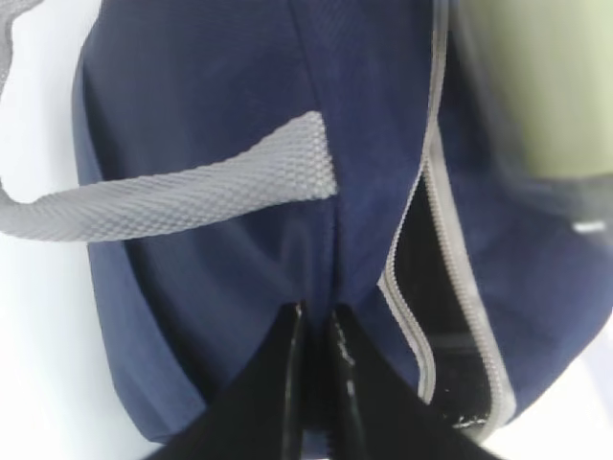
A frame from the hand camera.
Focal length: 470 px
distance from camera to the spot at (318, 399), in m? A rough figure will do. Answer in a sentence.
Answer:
Looking through the camera, the spot at (318, 399) is about 0.10 m away.
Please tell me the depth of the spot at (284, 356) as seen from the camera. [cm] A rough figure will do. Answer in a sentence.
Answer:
The spot at (284, 356) has a depth from the camera of 10 cm.
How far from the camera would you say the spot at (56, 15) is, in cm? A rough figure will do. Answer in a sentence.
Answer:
The estimated depth of the spot at (56, 15) from the camera is 27 cm.
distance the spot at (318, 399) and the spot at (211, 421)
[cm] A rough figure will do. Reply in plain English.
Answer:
Straight-line distance, the spot at (318, 399) to the spot at (211, 421): 3 cm.
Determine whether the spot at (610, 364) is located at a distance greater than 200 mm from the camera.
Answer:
Yes
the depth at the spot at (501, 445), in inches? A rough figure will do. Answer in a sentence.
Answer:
The z-distance from the camera to the spot at (501, 445) is 13 in.
